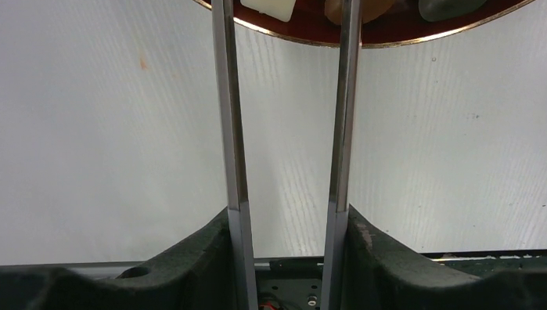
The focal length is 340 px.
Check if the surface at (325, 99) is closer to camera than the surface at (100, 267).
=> yes
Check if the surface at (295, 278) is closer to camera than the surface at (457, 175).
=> no
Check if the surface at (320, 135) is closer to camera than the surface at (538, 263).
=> yes
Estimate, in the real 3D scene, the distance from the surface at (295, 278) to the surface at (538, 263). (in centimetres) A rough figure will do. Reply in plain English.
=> The distance from the surface at (295, 278) to the surface at (538, 263) is 23 cm.
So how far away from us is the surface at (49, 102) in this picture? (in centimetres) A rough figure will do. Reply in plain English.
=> Along the camera's viewing axis, the surface at (49, 102) is 25 cm out.
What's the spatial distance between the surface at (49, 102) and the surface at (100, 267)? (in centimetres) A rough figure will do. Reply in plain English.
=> Taking depth into account, the surface at (49, 102) and the surface at (100, 267) are 20 cm apart.
